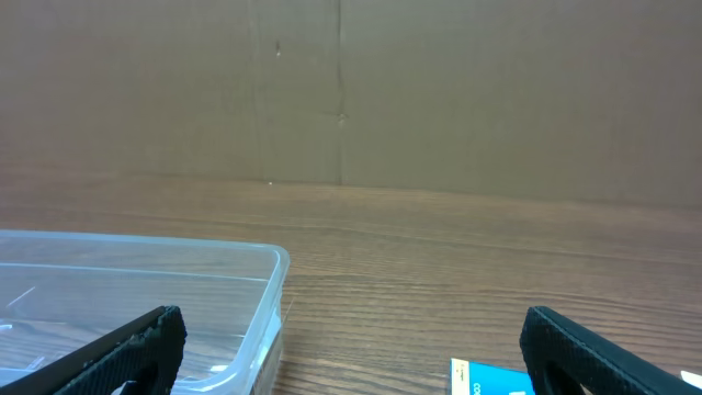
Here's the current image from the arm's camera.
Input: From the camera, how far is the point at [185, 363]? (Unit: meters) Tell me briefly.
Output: Close to 0.304 metres.
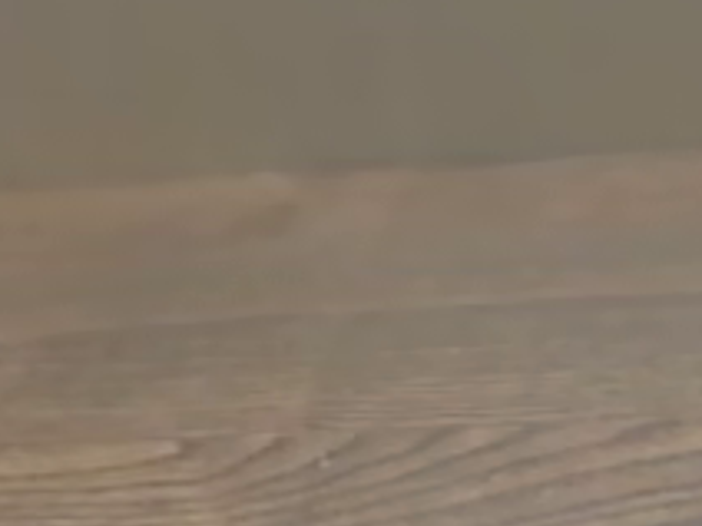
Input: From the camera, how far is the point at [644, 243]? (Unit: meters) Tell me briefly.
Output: Close to 0.514 metres.
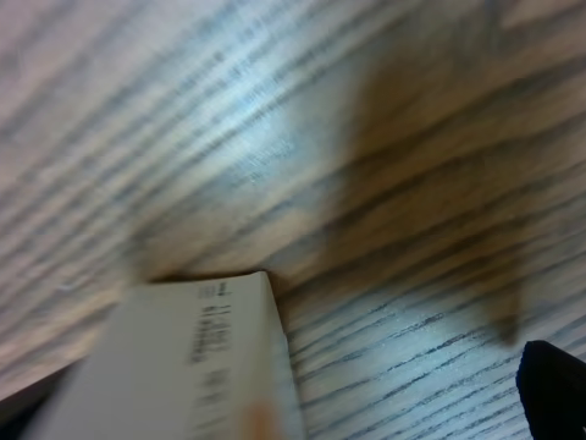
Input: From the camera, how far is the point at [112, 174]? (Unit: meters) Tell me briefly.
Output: Close to 0.098 metres.
